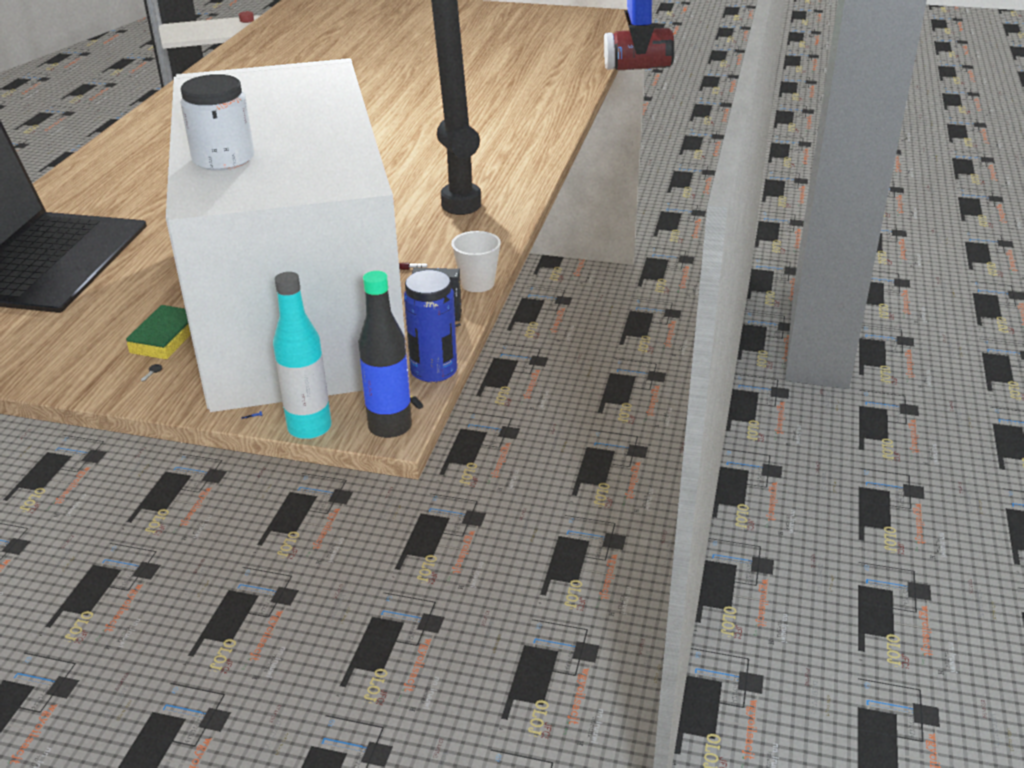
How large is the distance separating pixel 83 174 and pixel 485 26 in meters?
1.146

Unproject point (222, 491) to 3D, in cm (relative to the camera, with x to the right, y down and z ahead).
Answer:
(-66.7, 24.8, 257.1)

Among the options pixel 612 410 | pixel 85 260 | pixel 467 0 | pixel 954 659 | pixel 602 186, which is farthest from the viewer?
pixel 602 186

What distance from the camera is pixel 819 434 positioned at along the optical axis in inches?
106.60

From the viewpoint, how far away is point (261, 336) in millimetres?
1492

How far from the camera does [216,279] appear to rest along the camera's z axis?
1.429 metres

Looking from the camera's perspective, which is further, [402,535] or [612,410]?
[612,410]

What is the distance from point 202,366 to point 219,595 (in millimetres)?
950

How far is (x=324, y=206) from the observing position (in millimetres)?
1404

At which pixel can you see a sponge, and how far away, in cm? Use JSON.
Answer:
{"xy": [160, 333], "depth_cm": 165.6}

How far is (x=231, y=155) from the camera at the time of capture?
1471 millimetres

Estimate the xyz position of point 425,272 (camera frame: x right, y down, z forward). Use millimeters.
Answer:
(-120, -155, 1545)

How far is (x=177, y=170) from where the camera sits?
1486mm

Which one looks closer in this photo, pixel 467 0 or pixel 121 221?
pixel 121 221

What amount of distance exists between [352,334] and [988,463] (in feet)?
5.707

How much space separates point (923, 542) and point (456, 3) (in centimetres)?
149.1

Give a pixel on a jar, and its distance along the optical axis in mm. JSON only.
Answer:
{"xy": [430, 326], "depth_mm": 1528}

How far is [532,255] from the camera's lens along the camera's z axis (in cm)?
344.6

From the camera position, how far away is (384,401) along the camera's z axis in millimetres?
1454
